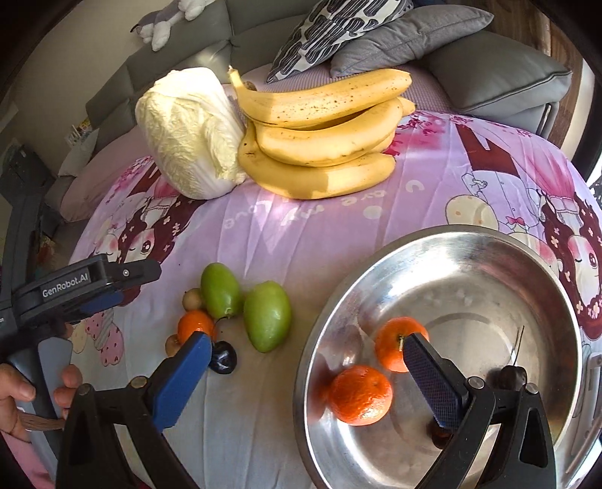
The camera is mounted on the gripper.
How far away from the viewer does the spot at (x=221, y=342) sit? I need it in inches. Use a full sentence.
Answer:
The depth of the spot at (x=221, y=342) is 6.8 inches.
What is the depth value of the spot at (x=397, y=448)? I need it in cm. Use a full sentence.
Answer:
In camera coordinates, the spot at (x=397, y=448) has a depth of 11.6 centimeters.
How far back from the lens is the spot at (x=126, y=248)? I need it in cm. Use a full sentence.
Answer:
The spot at (x=126, y=248) appears at a camera distance of 28.9 centimeters.
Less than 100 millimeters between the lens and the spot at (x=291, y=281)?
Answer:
no
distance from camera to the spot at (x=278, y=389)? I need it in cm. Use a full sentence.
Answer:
The spot at (x=278, y=389) is at a depth of 15.6 centimeters.
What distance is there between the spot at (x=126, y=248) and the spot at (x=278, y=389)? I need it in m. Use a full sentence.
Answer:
The distance of the spot at (x=126, y=248) from the spot at (x=278, y=389) is about 0.320 meters.
